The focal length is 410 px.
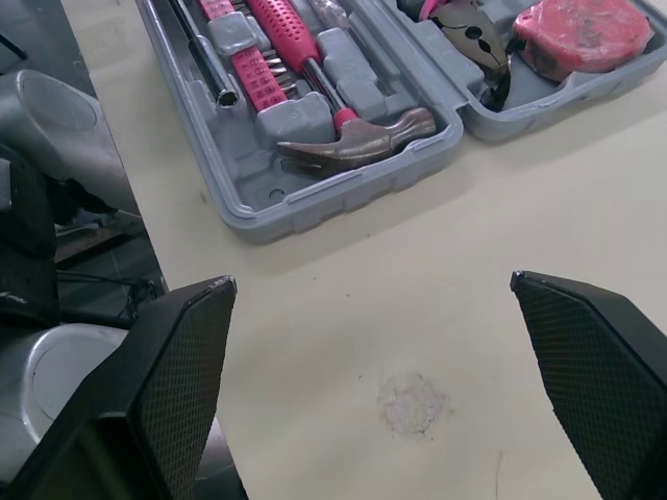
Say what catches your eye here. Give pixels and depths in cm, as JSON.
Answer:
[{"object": "hammer", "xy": [353, 134], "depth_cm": 19.4}]

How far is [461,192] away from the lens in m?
0.20

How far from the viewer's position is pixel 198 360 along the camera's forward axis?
77 mm

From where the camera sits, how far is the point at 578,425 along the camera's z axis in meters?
0.08

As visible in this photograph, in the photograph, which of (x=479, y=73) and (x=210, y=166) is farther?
(x=479, y=73)

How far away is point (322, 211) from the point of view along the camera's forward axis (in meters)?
0.18

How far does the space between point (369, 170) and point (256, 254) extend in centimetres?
6.3

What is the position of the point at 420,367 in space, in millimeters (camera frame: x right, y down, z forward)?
(32, 46, 159)

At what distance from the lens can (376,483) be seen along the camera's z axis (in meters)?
0.14

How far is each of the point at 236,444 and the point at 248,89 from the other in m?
0.17

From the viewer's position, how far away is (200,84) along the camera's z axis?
21.6cm

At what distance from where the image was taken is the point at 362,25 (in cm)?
23.2

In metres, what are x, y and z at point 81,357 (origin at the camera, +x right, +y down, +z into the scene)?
(-0.152, 0.065, 0.241)

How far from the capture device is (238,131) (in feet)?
0.67

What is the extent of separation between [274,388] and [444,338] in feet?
0.23

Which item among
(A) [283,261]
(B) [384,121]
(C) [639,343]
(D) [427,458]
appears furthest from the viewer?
(B) [384,121]

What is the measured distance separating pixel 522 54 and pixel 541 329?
192 mm

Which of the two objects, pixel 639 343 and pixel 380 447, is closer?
pixel 639 343
